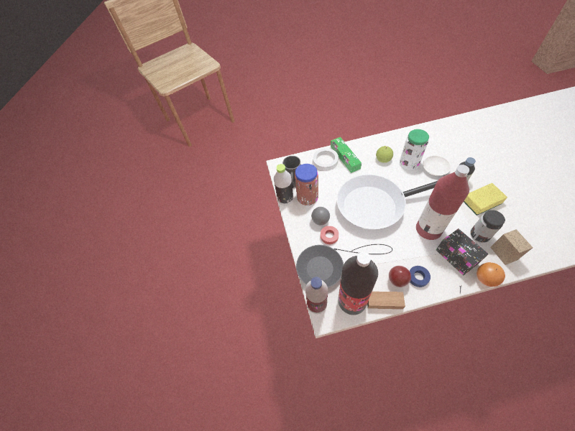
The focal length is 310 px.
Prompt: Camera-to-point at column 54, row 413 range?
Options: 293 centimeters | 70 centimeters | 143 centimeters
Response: 143 centimeters

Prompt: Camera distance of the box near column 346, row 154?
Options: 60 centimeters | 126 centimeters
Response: 126 centimeters

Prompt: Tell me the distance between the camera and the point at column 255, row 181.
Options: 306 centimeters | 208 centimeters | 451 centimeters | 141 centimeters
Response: 208 centimeters

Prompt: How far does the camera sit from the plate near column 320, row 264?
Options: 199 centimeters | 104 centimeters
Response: 104 centimeters

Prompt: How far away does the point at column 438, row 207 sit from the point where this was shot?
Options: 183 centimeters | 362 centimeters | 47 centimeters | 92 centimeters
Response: 92 centimeters

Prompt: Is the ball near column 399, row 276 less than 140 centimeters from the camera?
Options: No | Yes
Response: Yes

